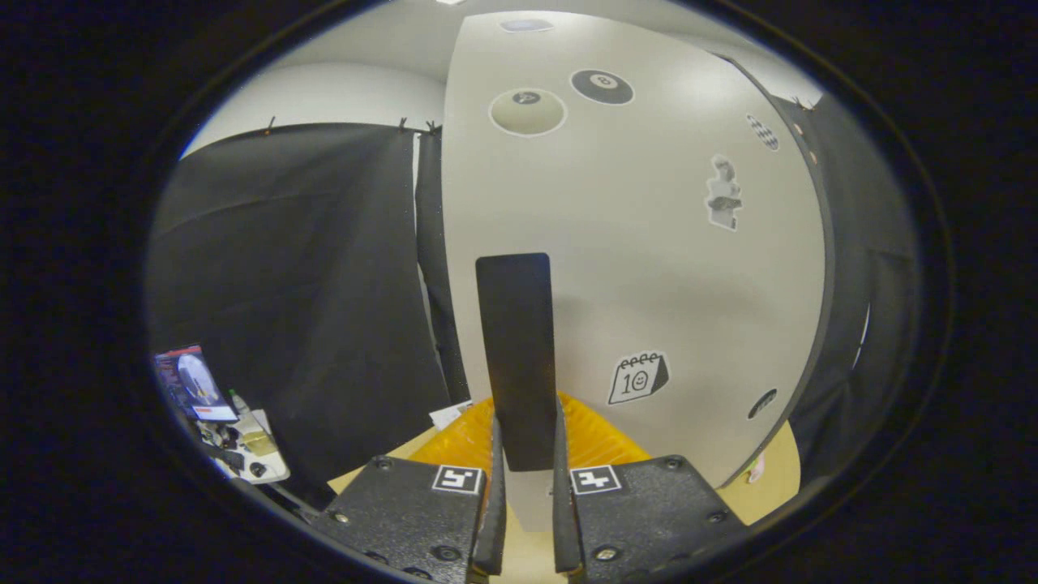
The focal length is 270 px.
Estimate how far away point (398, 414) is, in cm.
102.7
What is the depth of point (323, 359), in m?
0.774
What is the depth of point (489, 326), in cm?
11.4
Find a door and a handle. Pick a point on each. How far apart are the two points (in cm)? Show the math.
Door: pixel (649, 243), depth ≈ 13.9 cm
Handle: pixel (515, 357), depth ≈ 11.7 cm
Offset across the image ≈ 10.1 cm
Depth offset = 13.9 - 11.7 = 2.2 cm
Distance = √(offset across the image² + depth offset²) = √(10.1² + 2.2²) = 10.3 cm
